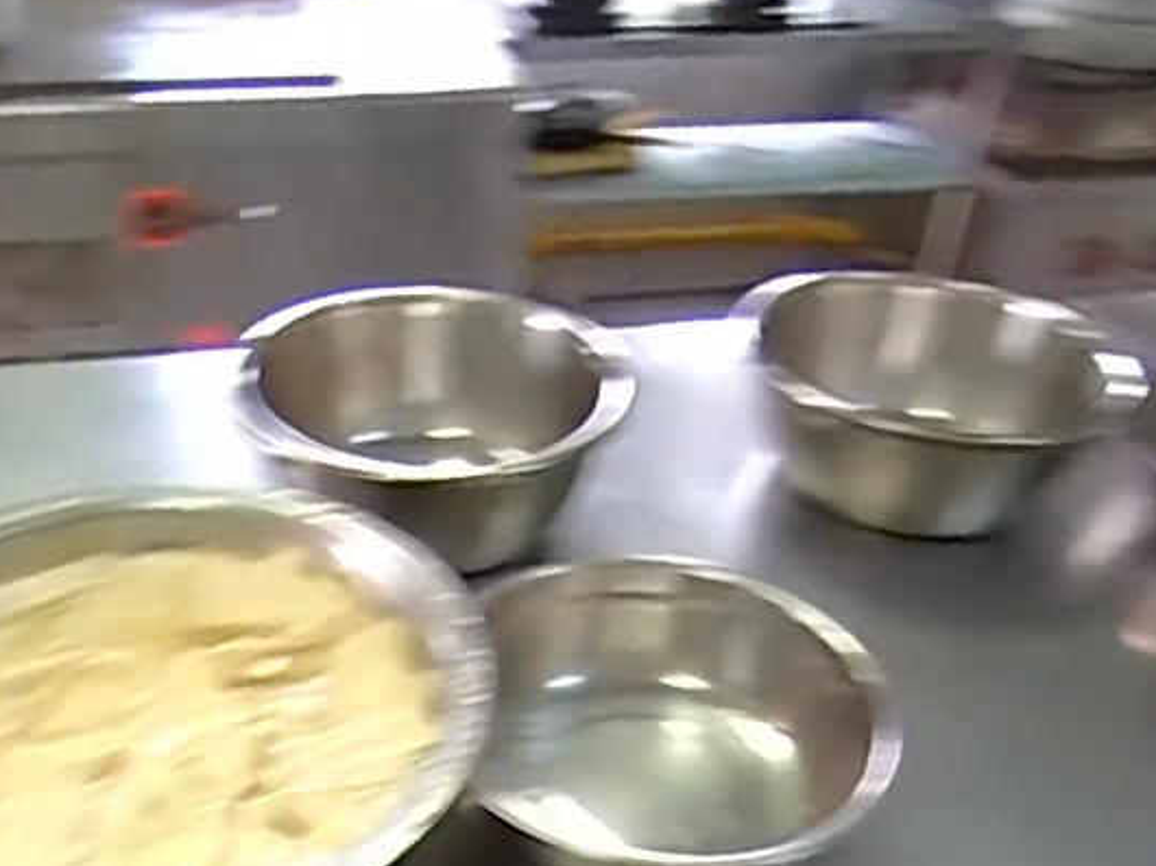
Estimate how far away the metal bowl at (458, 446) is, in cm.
100.7
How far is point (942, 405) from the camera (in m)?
1.01
